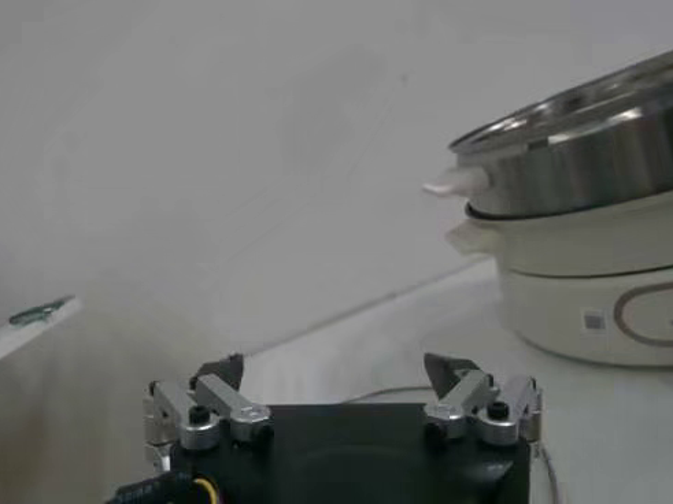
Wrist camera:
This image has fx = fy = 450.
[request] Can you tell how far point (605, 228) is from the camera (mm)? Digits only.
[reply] 348
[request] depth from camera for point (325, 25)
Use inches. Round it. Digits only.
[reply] 27
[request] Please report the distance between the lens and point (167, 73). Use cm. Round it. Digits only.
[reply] 67
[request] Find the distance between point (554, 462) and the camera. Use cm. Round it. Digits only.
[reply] 32
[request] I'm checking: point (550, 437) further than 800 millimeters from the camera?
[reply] no
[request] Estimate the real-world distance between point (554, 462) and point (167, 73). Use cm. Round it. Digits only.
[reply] 68
